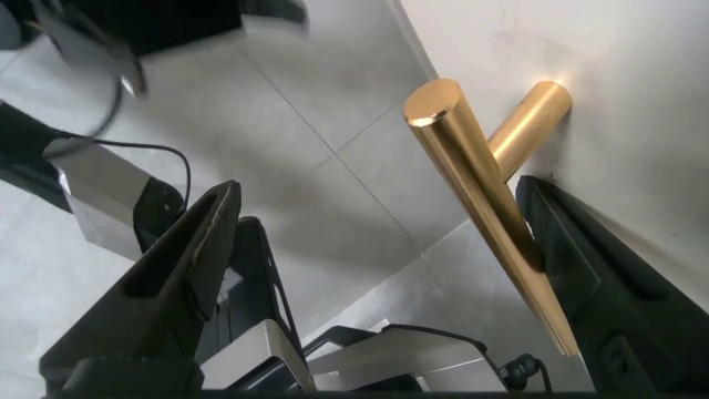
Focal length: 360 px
What's the camera's distance to the spot at (545, 362)? Answer in a sentence.
From where the picture was taken, the spot at (545, 362) is about 24.1 inches away.
the depth at the spot at (347, 206)? Answer in a sentence.
From the viewpoint of this photo, the spot at (347, 206) is 29.0 inches away.
What's the depth to the spot at (339, 83)? Answer in a sentence.
The spot at (339, 83) has a depth from the camera of 22.5 inches.
Between the spot at (407, 174) and the spot at (207, 68), which is nearer the lens? Answer in a sentence.
Of the spot at (207, 68) and the spot at (407, 174), nearest the camera position is the spot at (207, 68).
